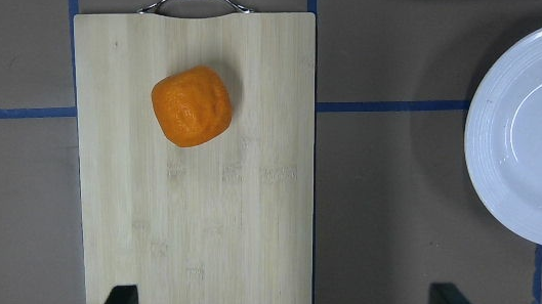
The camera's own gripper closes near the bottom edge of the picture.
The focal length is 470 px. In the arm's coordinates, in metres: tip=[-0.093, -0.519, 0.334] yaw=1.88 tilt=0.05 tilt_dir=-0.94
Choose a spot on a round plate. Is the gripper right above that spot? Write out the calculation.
Round plate: at (516, 128)
Going straight down, the gripper lands at: (269, 145)
Offset right in the picture ≈ 0.241 m
Offset up in the picture ≈ 0.016 m
Picture right, in the arm's axes = (cos(yaw), sin(yaw)) = (cos(1.88), sin(1.88)) = (-0.304, 0.953)
Picture up, in the arm's axes = (-sin(yaw), cos(yaw)) = (-0.953, -0.304)
Move = offset right × picture right + offset up × picture up = 0.241 × (-0.304, 0.953) + 0.016 × (-0.953, -0.304) = (-0.089, 0.225) m
New position = tip + move = (-0.093, -0.519) + (-0.089, 0.225) = (-0.182, -0.294) m
Distance to move = √((-0.089)² + 0.225²) = 0.242 m
Lined up (within 0.02 m)? 0.242 ≥ 0.02, so no
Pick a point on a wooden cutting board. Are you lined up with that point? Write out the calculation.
Wooden cutting board: at (204, 225)
Going straight down, the gripper lands at: (269, 145)
Offset right in the picture ≈ -0.069 m
Offset up in the picture ≈ -0.084 m
Picture right, in the arm's axes = (cos(yaw), sin(yaw)) = (cos(1.88), sin(1.88)) = (-0.304, 0.953)
Picture up, in the arm's axes = (-sin(yaw), cos(yaw)) = (-0.953, -0.304)
Move = offset right × picture right + offset up × picture up = -0.069 × (-0.304, 0.953) + (-0.084) × (-0.953, -0.304) = (0.101, -0.040) m
New position = tip + move = (-0.093, -0.519) + (0.101, -0.040) = (0.008, -0.559) m
Distance to move = √(0.101² + (-0.040)²) = 0.109 m
Lined up (within 0.02 m)? 0.109 ≥ 0.02, so no
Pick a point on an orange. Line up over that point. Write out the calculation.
Orange: at (193, 110)
Going straight down, the gripper lands at: (269, 145)
Offset right in the picture ≈ -0.069 m
Offset up in the picture ≈ 0.042 m
Picture right, in the arm's axes = (cos(yaw), sin(yaw)) = (cos(1.88), sin(1.88)) = (-0.304, 0.953)
Picture up, in the arm's axes = (-sin(yaw), cos(yaw)) = (-0.953, -0.304)
Move = offset right × picture right + offset up × picture up = -0.069 × (-0.304, 0.953) + 0.042 × (-0.953, -0.304) = (-0.019, -0.079) m
New position = tip + move = (-0.093, -0.519) + (-0.019, -0.079) = (-0.112, -0.598) m
Distance to move = √((-0.019)² + (-0.079)²) = 0.081 m
Lined up before the move (within 0.02 m)? 0.081 ≥ 0.02, so no
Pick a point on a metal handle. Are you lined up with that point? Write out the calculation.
Metal handle: at (156, 5)
Going straight down, the gripper lands at: (269, 145)
Offset right in the picture ≈ -0.112 m
Offset up in the picture ≈ 0.142 m
Picture right, in the arm's axes = (cos(yaw), sin(yaw)) = (cos(1.88), sin(1.88)) = (-0.304, 0.953)
Picture up, in the arm's axes = (-sin(yaw), cos(yaw)) = (-0.953, -0.304)
Move = offset right × picture right + offset up × picture up = -0.112 × (-0.304, 0.953) + 0.142 × (-0.953, -0.304) = (-0.101, -0.150) m
New position = tip + move = (-0.093, -0.519) + (-0.101, -0.150) = (-0.194, -0.669) m
Distance to move = √((-0.101)² + (-0.150)²) = 0.181 m
Lined up (within 0.02 m)? 0.181 ≥ 0.02, so no
